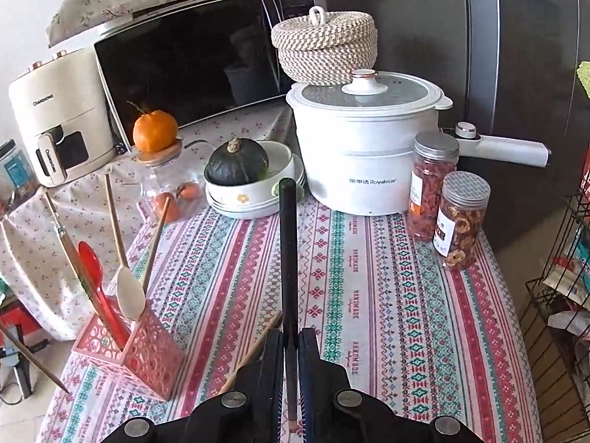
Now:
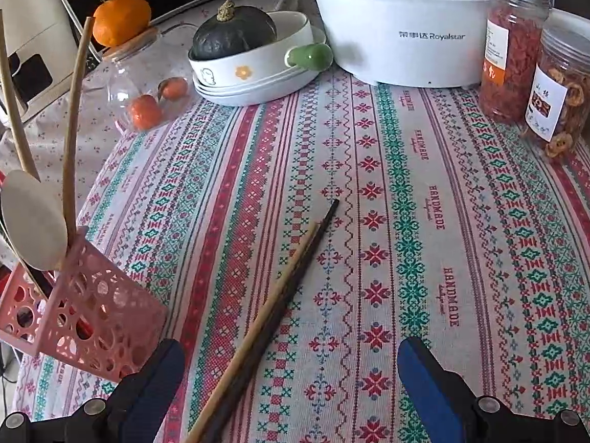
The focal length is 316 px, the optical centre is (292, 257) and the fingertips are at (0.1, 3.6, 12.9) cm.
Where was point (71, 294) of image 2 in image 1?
[140, 336]
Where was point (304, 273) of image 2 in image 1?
[270, 340]
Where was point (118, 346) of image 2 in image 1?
[157, 371]
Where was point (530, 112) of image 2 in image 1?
[435, 236]
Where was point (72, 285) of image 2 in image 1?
[141, 331]
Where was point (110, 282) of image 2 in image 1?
[158, 332]
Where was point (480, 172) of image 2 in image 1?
[391, 280]
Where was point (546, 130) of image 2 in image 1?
[444, 249]
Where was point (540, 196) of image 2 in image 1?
[433, 295]
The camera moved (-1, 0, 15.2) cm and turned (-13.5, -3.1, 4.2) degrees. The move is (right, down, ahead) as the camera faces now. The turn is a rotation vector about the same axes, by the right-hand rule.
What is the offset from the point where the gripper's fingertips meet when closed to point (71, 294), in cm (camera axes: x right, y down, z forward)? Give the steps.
Match in image 1: (140, 336)
Lens distortion: too large to triangulate
Depth ≈ 13.4 cm
Right of the camera ≈ -11.5 cm
Down from the camera ≈ 1.9 cm
Offset = (right, down, depth) - fingertips = (-11.5, 1.9, 13.4) - (0.1, 3.6, 12.9) = (-11.6, -1.7, 0.5) cm
Would the fingertips close on that exact spot? no
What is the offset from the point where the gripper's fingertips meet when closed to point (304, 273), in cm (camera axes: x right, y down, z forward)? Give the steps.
Match in image 1: (270, 340)
Lens distortion: too large to triangulate
Depth ≈ 21.0 cm
Right of the camera = (x - centre x) · depth / focal length = (304 - 292) · 21.0 / 316 = 0.8 cm
Down from the camera = (y - centre y) · depth / focal length = (273 - 257) · 21.0 / 316 = 1.1 cm
Offset = (right, down, depth) - fingertips = (0.8, 1.1, 21.0) - (0.1, 3.6, 12.9) = (0.7, -2.5, 8.1) cm
Would the fingertips close on that exact spot? no
